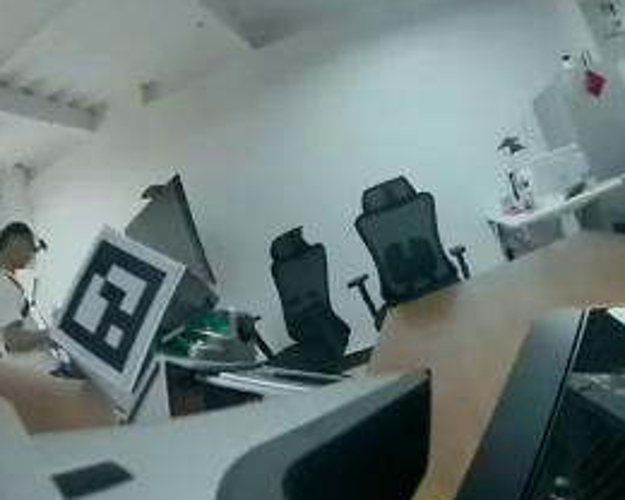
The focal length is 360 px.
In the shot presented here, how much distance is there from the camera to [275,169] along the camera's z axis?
2801 mm

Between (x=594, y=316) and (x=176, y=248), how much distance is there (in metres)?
2.505

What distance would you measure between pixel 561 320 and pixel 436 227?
187.6 centimetres

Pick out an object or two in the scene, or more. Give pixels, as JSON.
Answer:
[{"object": "telephone", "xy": [532, 443]}]

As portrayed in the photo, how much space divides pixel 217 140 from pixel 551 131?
2.494 m

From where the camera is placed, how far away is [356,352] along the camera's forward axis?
2.709 metres

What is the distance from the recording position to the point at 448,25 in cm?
223.5

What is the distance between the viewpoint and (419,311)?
79.6cm

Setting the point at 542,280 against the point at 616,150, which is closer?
the point at 542,280

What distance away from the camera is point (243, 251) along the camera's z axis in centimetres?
294.9

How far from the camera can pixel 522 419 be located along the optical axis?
181 mm

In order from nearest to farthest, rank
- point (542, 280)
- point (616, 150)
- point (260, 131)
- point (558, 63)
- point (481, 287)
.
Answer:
point (542, 280)
point (481, 287)
point (616, 150)
point (558, 63)
point (260, 131)

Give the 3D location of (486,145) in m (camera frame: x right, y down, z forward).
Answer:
(1.154, -0.727, 2.231)

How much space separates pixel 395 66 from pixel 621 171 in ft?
5.760

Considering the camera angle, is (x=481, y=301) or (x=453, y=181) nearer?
(x=481, y=301)

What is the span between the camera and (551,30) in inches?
76.49

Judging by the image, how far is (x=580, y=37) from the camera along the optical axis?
1.767 meters

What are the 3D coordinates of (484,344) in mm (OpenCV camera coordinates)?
(229, 143, 472)
